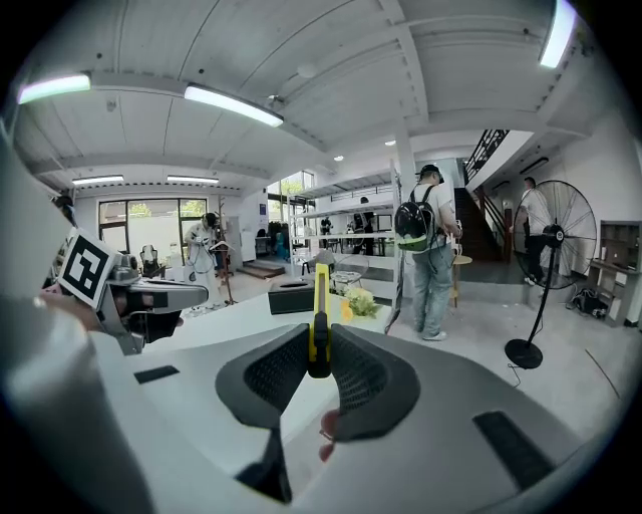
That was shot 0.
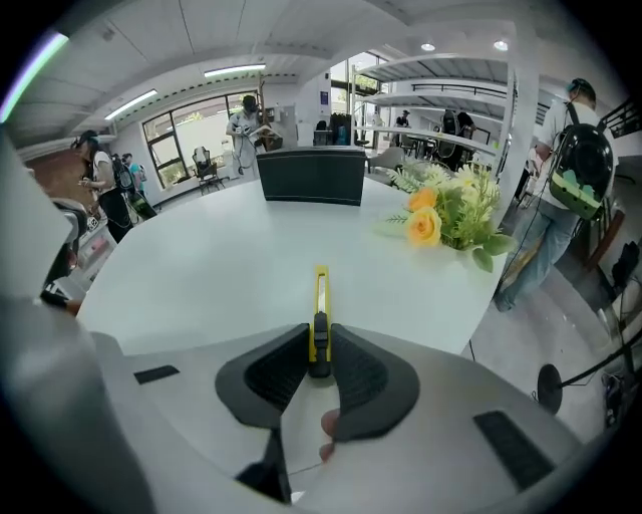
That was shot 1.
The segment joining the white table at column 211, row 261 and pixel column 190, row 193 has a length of 5.58 meters.
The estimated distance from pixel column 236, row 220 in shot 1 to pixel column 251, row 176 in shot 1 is 2.32 meters.
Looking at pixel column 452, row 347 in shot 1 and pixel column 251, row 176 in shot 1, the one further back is pixel column 251, row 176 in shot 1.
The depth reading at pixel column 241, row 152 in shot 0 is 2.64 meters.
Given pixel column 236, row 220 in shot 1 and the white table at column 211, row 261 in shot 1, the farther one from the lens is pixel column 236, row 220 in shot 1.
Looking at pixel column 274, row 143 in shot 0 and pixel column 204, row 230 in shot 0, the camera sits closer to pixel column 204, row 230 in shot 0.
